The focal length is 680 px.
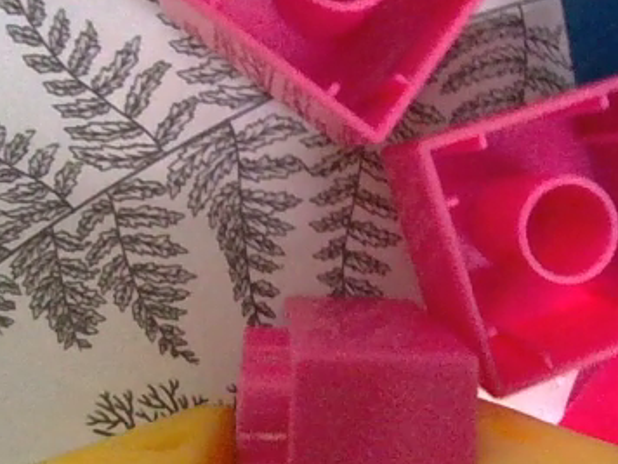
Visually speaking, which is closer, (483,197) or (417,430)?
(417,430)

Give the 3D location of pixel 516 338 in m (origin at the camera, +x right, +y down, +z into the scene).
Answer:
(0.027, 0.013, 0.087)

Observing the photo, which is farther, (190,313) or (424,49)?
(190,313)

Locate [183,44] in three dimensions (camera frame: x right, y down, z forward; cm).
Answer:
(-1.8, -2.6, 9.4)

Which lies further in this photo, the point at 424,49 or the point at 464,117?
the point at 464,117

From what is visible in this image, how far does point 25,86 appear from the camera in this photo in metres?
0.09

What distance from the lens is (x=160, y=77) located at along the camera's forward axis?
0.309 feet

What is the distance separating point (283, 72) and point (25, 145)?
0.04 m

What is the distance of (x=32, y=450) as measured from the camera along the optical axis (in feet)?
0.32

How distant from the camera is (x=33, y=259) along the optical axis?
0.09m

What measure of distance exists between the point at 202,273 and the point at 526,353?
4.5 cm

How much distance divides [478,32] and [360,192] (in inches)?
1.19

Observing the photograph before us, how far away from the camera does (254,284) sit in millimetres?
98

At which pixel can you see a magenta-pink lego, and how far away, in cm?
[372, 430], 6.9 cm

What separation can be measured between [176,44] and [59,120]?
0.76 inches

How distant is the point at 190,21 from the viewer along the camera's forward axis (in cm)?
8.2

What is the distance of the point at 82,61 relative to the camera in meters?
0.09

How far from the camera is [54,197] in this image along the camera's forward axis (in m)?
0.09
